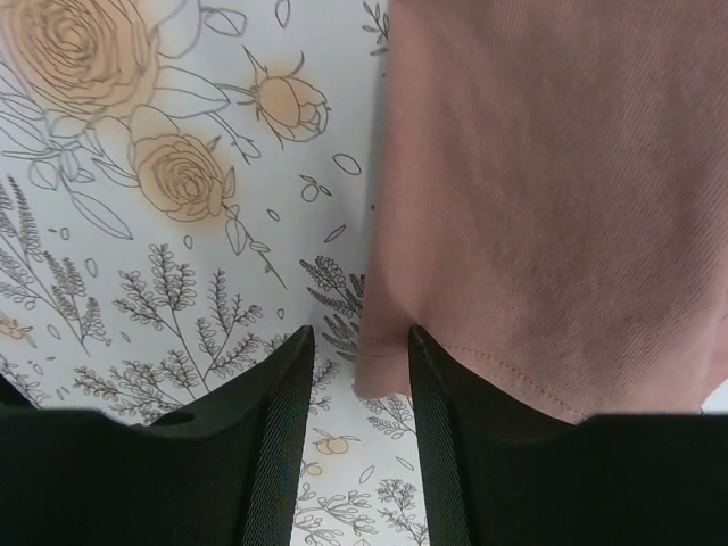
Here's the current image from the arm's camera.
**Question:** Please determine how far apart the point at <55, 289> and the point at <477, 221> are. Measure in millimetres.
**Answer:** 143 mm

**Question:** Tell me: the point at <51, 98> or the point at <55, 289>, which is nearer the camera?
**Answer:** The point at <51, 98>

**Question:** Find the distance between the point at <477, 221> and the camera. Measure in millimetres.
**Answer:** 129 mm

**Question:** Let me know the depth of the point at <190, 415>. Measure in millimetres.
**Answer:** 76 mm

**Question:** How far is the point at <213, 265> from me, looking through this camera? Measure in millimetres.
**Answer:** 144 mm

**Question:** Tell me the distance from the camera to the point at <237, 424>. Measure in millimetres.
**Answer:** 69 mm

